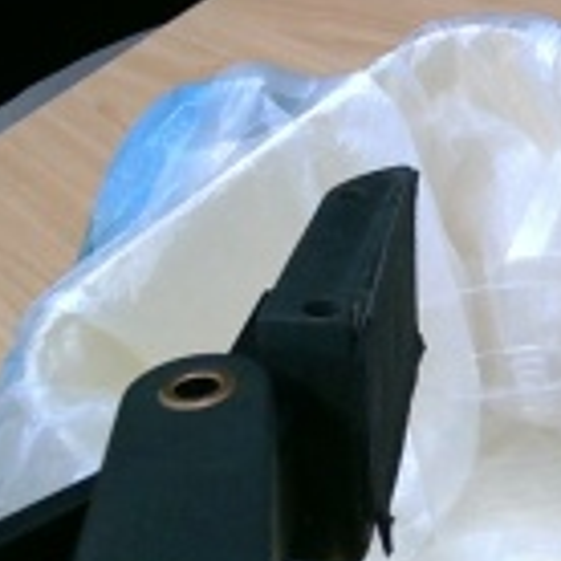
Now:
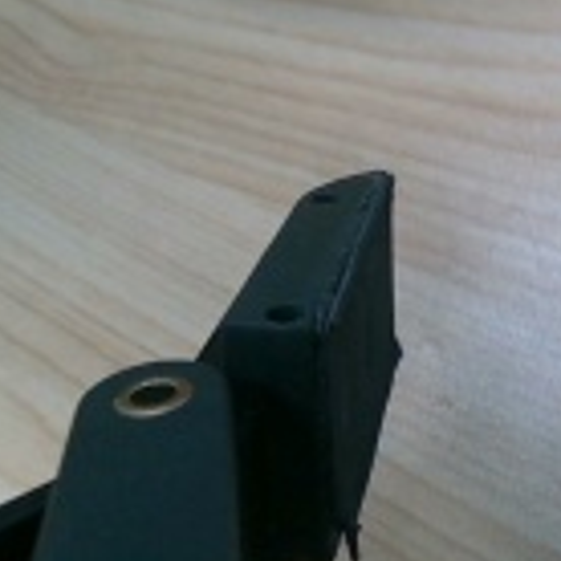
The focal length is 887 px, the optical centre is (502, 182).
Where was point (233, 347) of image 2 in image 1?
on the gripper
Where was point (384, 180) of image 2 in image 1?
on the gripper
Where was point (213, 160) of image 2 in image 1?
out of view
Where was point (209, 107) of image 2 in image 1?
out of view
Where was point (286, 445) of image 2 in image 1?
on the gripper
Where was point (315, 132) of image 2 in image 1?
out of view
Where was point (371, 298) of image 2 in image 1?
on the gripper
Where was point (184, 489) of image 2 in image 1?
on the gripper
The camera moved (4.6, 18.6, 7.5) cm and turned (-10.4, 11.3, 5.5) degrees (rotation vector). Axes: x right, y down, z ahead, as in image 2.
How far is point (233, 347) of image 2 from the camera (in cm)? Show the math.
Same point in image 1: it moves with the camera, so can't triangulate
Estimated depth ≈ 7.1 cm
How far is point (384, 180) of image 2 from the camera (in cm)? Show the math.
Same point in image 1: it moves with the camera, so can't triangulate
Estimated depth ≈ 10.1 cm
